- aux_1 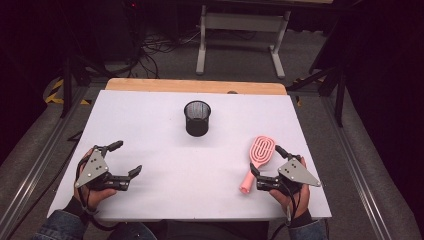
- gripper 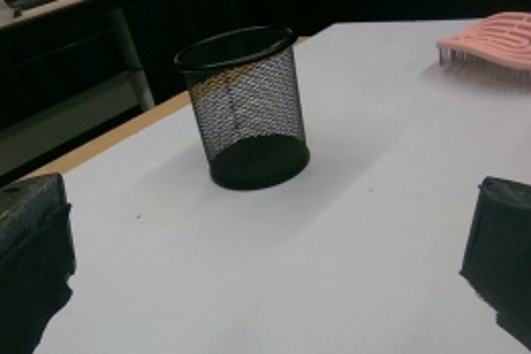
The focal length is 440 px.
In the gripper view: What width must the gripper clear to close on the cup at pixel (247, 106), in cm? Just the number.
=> 7.6
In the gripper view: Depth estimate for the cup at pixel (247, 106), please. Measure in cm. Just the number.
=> 30.0
